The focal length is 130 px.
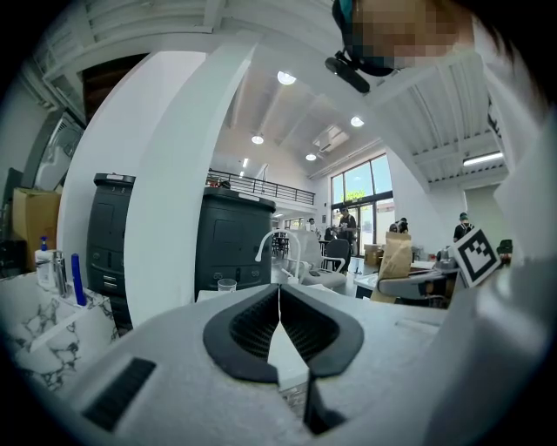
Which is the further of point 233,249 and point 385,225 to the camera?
point 385,225

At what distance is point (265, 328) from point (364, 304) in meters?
0.071

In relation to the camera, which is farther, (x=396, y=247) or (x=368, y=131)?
(x=368, y=131)

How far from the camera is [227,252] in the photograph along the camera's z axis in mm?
708

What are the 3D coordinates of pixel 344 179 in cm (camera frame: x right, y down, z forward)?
(322.7, -194.2, 589.4)

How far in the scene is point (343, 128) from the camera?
4281mm

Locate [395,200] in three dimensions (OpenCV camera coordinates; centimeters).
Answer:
(410.1, -66.0, 368.5)

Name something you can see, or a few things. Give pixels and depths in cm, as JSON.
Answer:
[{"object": "cup", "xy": [227, 283], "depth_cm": 54.2}]

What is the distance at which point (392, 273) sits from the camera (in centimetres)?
16.8

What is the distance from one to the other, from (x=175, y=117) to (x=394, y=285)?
78.2cm

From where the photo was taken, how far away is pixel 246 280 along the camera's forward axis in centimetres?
76.7

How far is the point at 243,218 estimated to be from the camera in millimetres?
782

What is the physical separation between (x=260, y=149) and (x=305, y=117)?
2416 millimetres

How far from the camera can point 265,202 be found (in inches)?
32.34

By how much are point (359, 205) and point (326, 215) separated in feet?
5.361

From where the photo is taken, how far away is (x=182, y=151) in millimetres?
370

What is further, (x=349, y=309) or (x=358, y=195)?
(x=358, y=195)

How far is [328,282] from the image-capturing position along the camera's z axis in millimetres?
1049
